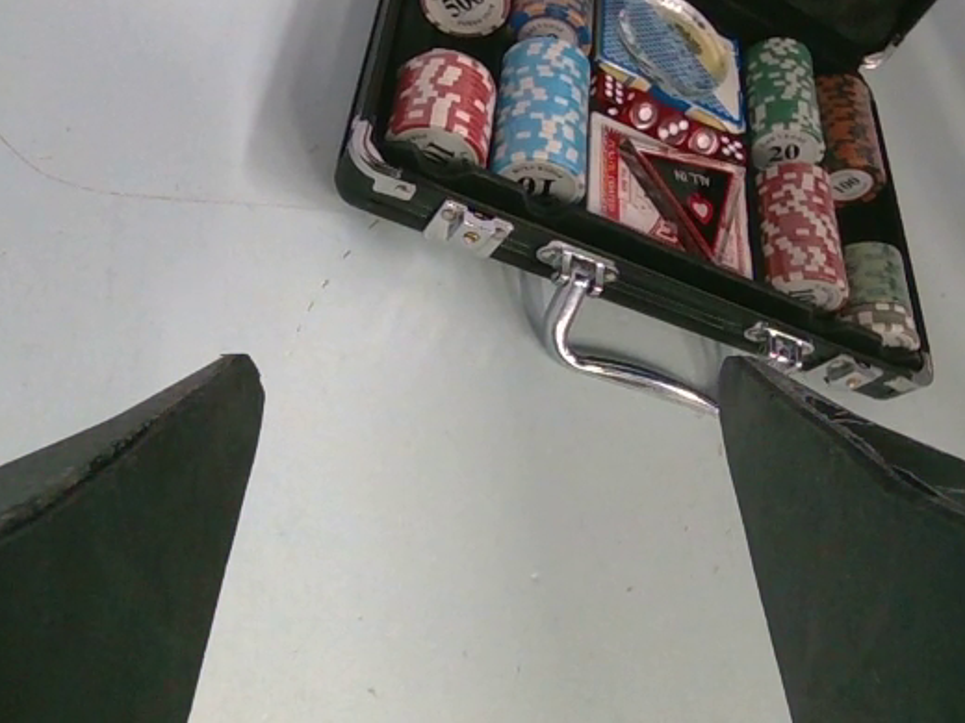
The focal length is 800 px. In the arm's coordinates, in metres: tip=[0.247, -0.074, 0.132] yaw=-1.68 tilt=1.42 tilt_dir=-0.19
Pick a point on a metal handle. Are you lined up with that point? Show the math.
Metal handle: at (579, 277)
Going straight down, the gripper lands at: (302, 520)
Offset right in the image ≈ 0.090 m
Offset up in the image ≈ 0.094 m
Image right, in the arm's axes = (cos(yaw), sin(yaw)) = (cos(-1.68), sin(-1.68)) = (-0.109, -0.994)
Image up, in the arm's axes = (-sin(yaw), cos(yaw)) = (0.994, -0.109)
Move = offset right × image right + offset up × image up = 0.090 × (-0.109, -0.994) + 0.094 × (0.994, -0.109) = (0.084, -0.100) m
Target = tip + move = (0.247, -0.074) + (0.084, -0.100) = (0.331, -0.174) m
Length of the move = √(0.084² + (-0.100)²) = 0.131 m
Lined up (within 0.02 m)? 0.131 ≥ 0.02, so no
